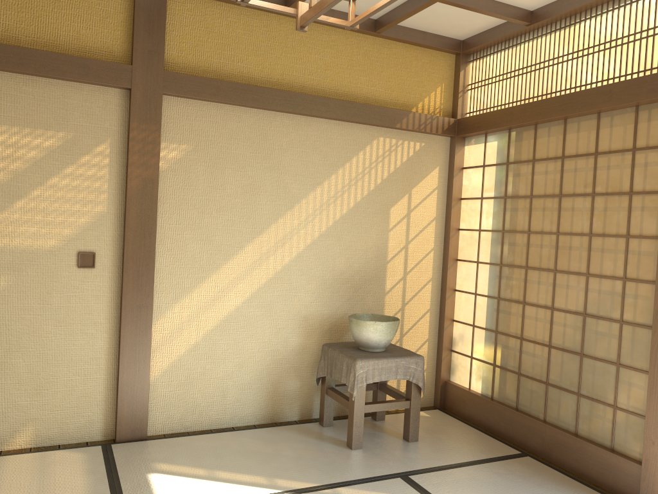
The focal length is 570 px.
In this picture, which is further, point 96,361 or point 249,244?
point 249,244

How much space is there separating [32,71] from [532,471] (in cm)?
382

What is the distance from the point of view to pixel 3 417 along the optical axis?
3.39m

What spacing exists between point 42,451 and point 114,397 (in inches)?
19.4

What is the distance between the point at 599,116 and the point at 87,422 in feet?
12.2

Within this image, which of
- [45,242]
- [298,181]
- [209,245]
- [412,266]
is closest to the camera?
[45,242]

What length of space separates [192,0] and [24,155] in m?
1.45

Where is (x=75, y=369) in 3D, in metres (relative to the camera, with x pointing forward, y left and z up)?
(3.55, 1.58, -0.76)

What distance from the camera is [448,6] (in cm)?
393

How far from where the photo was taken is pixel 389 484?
322cm

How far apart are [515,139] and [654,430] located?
2109 mm

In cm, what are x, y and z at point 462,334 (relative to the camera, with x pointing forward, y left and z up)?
(459, -108, -71)

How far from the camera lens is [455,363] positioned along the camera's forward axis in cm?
466

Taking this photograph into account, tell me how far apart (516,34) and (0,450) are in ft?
14.3

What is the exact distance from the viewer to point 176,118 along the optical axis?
372 cm

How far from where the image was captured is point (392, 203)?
4.47 meters

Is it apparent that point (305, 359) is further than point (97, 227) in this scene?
Yes

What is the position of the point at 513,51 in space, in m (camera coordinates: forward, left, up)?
(4.19, -1.36, 1.43)

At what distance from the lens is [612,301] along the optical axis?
133 inches

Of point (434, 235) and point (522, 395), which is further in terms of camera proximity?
point (434, 235)

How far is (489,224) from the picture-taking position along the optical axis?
435 centimetres

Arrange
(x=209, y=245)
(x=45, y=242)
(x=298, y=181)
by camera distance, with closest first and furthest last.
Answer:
1. (x=45, y=242)
2. (x=209, y=245)
3. (x=298, y=181)

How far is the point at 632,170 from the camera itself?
328cm
